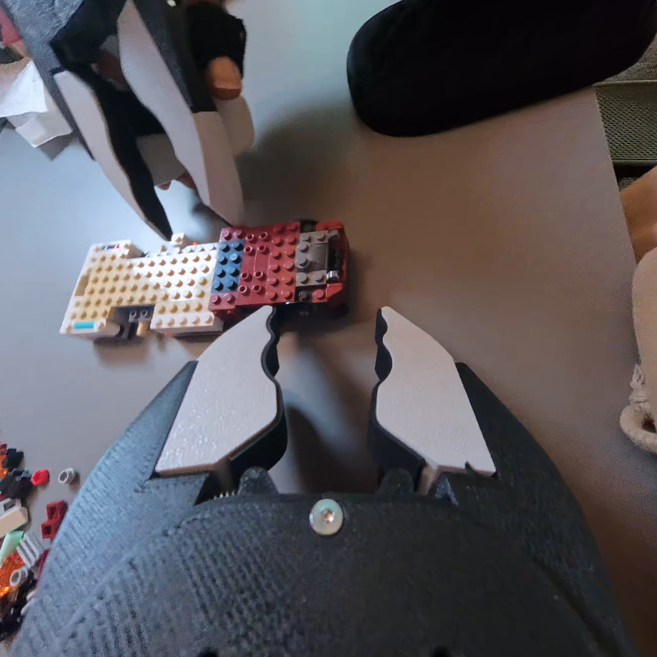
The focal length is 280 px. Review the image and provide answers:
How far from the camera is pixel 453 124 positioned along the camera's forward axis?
0.594ft

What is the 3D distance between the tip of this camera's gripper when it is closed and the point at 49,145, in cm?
37.1

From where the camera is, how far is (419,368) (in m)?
0.090

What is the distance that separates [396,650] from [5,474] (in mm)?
244

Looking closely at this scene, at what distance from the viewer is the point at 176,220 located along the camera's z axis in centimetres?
21.1

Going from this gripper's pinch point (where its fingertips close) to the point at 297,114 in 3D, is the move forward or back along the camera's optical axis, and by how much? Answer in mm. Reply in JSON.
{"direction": "forward", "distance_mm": 78}

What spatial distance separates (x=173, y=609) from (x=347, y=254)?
0.478 ft

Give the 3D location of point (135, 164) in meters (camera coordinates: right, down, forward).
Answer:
(-0.118, -0.100, 0.168)

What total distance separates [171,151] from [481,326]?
8.81 inches

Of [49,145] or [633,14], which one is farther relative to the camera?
[49,145]

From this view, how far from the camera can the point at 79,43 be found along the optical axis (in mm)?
133

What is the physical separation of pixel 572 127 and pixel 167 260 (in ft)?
0.847

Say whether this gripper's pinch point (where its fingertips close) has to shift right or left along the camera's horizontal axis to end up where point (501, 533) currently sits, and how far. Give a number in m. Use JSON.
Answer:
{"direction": "right", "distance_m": 0.033}

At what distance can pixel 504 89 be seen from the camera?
0.168 m

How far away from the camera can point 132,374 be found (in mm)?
173

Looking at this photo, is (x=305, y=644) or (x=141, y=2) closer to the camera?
(x=305, y=644)

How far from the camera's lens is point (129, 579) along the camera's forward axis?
0.042 m

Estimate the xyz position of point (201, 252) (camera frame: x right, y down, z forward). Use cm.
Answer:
(-7.8, -4.7, 16.8)

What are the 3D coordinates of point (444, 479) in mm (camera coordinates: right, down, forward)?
(25, 33, 60)

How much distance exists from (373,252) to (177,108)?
118 mm

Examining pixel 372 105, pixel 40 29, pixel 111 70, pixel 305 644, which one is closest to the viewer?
pixel 305 644

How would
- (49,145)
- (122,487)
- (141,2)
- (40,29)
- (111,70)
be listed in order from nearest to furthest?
(122,487) < (141,2) < (40,29) < (111,70) < (49,145)

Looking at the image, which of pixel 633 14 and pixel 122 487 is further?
pixel 633 14

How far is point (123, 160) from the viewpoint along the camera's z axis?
163mm

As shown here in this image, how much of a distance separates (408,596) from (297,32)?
38.9 cm

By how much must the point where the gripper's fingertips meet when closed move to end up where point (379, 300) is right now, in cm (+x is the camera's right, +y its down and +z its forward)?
(2.9, -0.7, 1.1)

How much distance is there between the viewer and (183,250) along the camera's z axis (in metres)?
0.180
